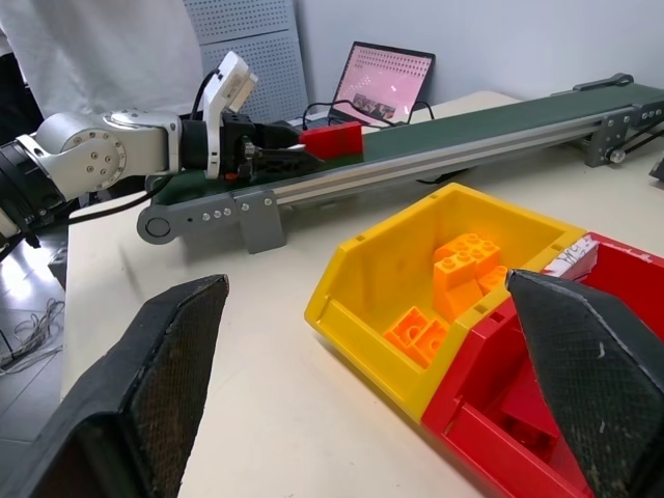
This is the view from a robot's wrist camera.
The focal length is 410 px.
what is distance between the point at (264, 347) and the point at (410, 211)
[A] 29.3 cm
[B] 53.9 cm
[C] 8.7 cm
[D] 15.9 cm
Answer: [D]
Compute the depth difference, the point at (410, 211) minus the point at (191, 332).
[A] 25.1 cm
[B] 39.3 cm
Answer: [A]
How do the point at (123, 446) and the point at (264, 347) compare, which is closer to the camera?
[A] the point at (123, 446)
[B] the point at (264, 347)
Answer: [A]
Please determine how far apart the point at (526, 439) and the point at (404, 266) are.
[A] 26.5 cm
[B] 44.9 cm
[C] 15.6 cm
[D] 76.2 cm
Answer: [C]
Tell me the distance between the camera and the point at (526, 439).
[A] 6.0 cm
[B] 11.4 cm
[C] 3.1 cm
[D] 21.9 cm
Answer: [D]
please estimate depth for the point at (404, 266)
[A] 34.0 cm
[B] 21.7 cm
Answer: [A]
Depth of the point at (358, 468) from the viewer?
[A] 15.0 cm
[B] 9.4 cm
[C] 24.0 cm
[D] 5.9 cm
Answer: [C]
